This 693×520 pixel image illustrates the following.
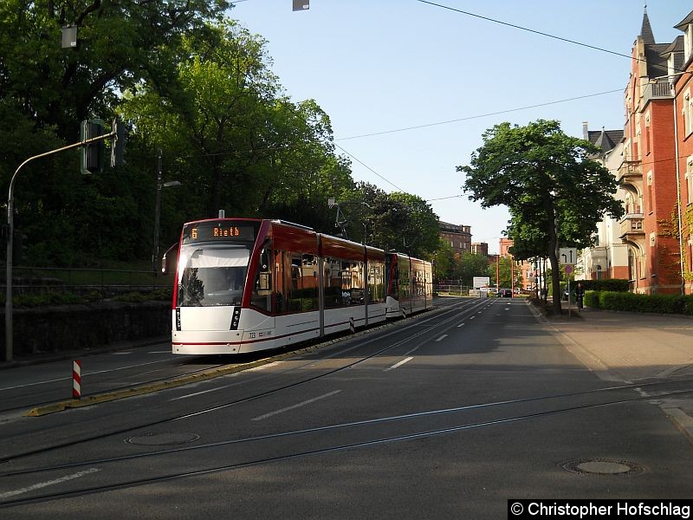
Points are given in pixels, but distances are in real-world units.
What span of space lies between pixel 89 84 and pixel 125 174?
730 centimetres

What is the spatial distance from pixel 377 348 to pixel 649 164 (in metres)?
33.1

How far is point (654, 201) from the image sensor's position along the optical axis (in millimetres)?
44906

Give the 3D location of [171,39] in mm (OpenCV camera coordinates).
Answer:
(-10238, -12867, 40562)

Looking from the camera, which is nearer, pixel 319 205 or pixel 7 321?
pixel 7 321

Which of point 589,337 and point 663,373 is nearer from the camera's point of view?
point 663,373

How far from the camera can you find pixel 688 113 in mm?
39375

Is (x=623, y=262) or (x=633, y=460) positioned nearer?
(x=633, y=460)

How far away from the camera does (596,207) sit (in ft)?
116

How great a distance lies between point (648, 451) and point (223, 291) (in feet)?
37.2

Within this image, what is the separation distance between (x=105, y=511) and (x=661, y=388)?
1005 cm

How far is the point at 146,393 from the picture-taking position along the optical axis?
475 inches

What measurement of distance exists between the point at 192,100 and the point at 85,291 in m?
18.1

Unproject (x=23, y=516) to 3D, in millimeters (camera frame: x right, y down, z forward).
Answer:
(-2434, 1937, 5242)

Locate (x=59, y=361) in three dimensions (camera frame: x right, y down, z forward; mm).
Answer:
(-8451, 2996, 20453)

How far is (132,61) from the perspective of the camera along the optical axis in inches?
1390

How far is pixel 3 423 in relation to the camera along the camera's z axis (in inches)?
372

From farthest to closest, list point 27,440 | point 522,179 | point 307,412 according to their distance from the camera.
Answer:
1. point 522,179
2. point 307,412
3. point 27,440

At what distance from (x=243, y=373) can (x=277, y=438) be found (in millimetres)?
6956

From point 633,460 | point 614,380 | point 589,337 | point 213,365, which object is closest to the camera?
point 633,460

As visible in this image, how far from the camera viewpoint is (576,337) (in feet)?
79.4

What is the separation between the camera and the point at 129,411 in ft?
33.6

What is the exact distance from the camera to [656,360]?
1647 cm
